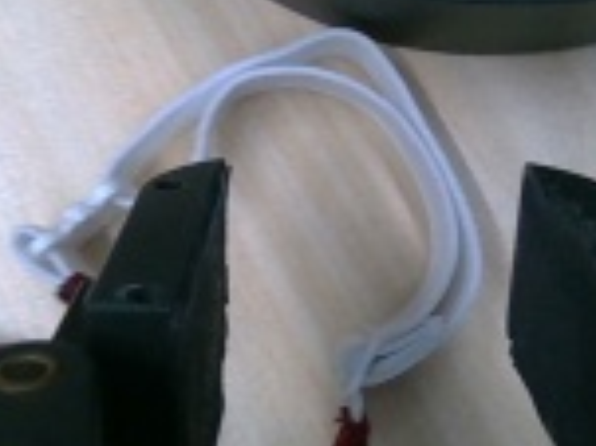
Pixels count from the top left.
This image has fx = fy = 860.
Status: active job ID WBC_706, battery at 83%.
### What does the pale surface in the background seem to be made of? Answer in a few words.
light wood

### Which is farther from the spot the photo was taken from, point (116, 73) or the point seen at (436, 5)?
Looks like point (116, 73).

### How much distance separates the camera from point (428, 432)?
Somewhere near 14.4 cm.

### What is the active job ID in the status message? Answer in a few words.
WBC_706

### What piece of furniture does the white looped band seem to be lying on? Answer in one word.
table

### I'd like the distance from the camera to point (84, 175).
Its depth is about 14.6 cm.

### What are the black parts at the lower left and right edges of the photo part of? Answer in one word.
gripper

